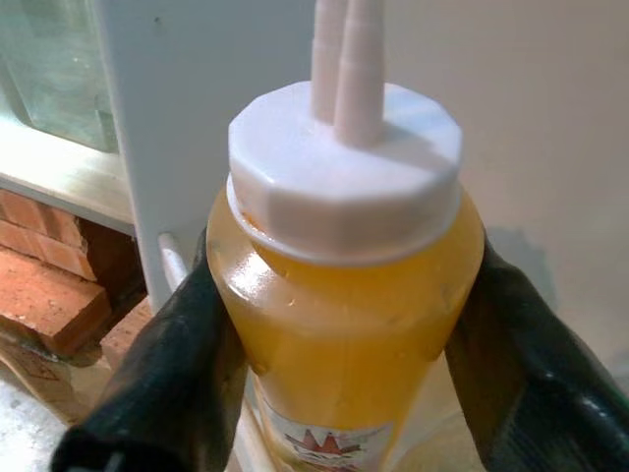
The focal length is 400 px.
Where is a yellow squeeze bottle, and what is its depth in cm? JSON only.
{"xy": [346, 228], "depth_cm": 5.5}
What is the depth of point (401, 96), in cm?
6.5
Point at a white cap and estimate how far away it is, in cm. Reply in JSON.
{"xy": [302, 172], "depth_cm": 5.5}
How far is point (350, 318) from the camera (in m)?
0.058
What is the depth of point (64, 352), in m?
0.523
